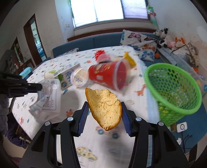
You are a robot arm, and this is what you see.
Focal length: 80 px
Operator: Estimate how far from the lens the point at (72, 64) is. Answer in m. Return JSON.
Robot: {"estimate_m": 0.278}
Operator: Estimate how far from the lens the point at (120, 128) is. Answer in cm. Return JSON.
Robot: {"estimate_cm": 14.4}
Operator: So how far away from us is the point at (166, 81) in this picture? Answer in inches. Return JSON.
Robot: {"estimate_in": 12.7}
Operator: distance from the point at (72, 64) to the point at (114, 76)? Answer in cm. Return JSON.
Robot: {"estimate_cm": 18.4}
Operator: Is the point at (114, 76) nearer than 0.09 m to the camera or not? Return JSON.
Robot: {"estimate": false}
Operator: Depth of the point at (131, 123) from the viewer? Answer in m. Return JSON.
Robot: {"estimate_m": 0.073}
